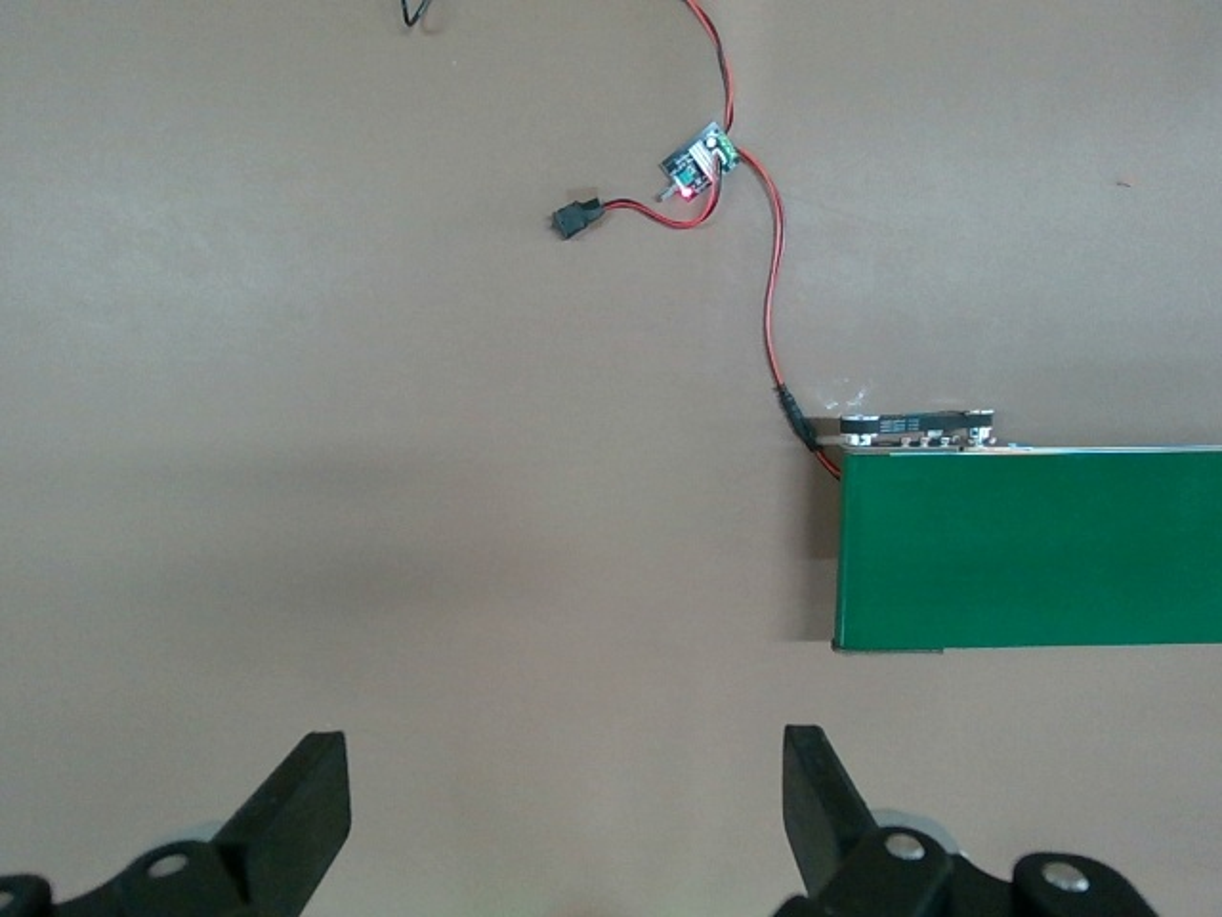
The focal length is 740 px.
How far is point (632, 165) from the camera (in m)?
0.556
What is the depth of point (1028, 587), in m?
0.543
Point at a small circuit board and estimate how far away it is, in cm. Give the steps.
Location: (707, 157)
Edges: (658, 195), (729, 140)
Apparent size = sqrt((729 - 658)^2 + (195 - 140)^2) = 90 px
Actual size: about 6.4 cm
Depth = focal length * actual size / apparent size = 740 * 6.4 / 90 = 52.6 cm
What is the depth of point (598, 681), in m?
0.633
